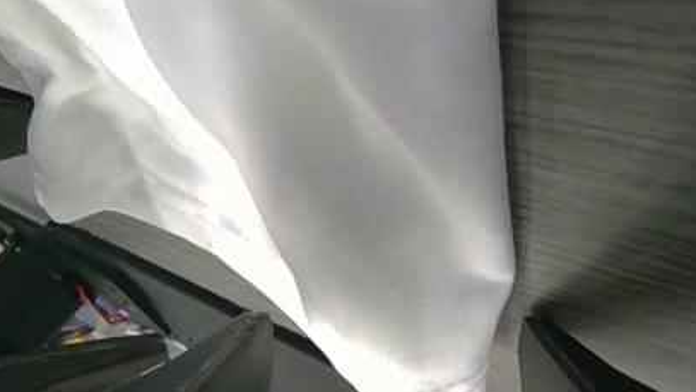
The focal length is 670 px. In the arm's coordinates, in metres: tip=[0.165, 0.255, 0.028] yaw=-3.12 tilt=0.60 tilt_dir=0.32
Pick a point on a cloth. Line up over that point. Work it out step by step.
Cloth: pixel (241, 19)
Spot straight below the gripper: (393, 321)
Offset right in the picture: about -0.022 m
Offset up in the picture: about 0.077 m
Picture right, in the arm's axes = (cos(yaw), sin(yaw)) = (cos(-3.12), sin(-3.12)) = (-1.000, -0.022)
Picture up, in the arm's axes = (-sin(yaw), cos(yaw)) = (0.022, -1.000)
Move = offset right * picture right + offset up * picture up = -0.022 * (-1.000, -0.022) + 0.077 * (0.022, -1.000) = (0.024, -0.077) m
New position = tip + move = (0.165, 0.255) + (0.024, -0.077) = (0.189, 0.178) m
Distance to move = sqrt(0.024^2 + (-0.077)^2) = 0.081 m
Lined up before the move (within 0.02 m)? 0.081 >= 0.02, so no
